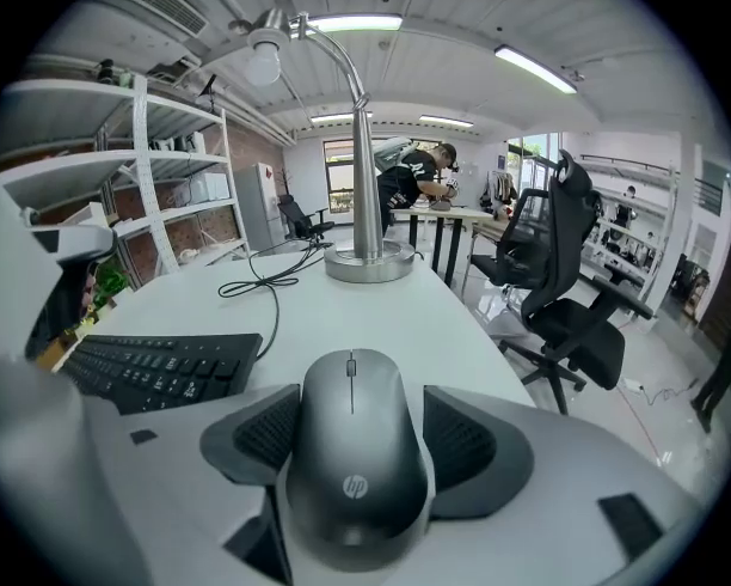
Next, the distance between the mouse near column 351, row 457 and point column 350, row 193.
The estimated distance from point column 350, row 193 to the mouse near column 351, row 457 is 5597 mm.

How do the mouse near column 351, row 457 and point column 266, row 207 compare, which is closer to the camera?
Between the mouse near column 351, row 457 and point column 266, row 207, the lens is nearest to the mouse near column 351, row 457.

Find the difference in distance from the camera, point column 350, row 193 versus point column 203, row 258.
The front-to-back separation from point column 203, row 258 back to point column 350, row 193 is 3669 mm.

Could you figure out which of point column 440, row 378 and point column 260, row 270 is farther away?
Between point column 260, row 270 and point column 440, row 378, the one that lies farther from the camera is point column 260, row 270.

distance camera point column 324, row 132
The distance between the lens and point column 324, row 132 is 3635 mm.

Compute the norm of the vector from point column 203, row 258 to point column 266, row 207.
The Euclidean distance from point column 203, row 258 to point column 266, row 207 measures 1460 mm.

